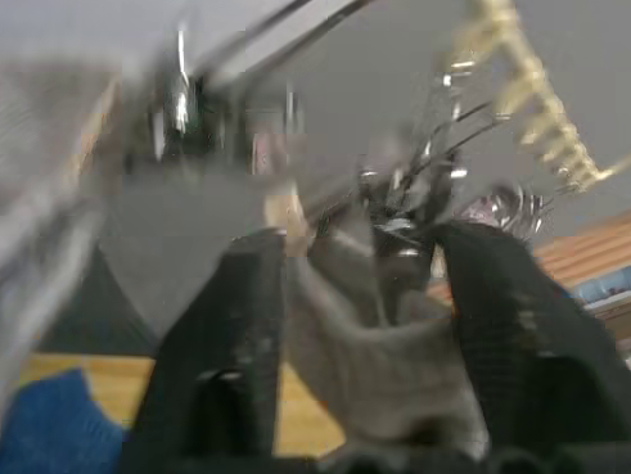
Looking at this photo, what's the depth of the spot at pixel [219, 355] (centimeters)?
6.6 centimeters
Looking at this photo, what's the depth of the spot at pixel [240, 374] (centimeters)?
6.5 centimeters
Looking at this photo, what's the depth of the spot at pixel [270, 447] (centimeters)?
7.3 centimeters
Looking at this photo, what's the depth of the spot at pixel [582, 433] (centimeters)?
6.4 centimeters
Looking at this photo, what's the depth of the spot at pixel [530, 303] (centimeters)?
7.1 centimeters
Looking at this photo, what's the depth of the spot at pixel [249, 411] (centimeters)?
6.7 centimeters
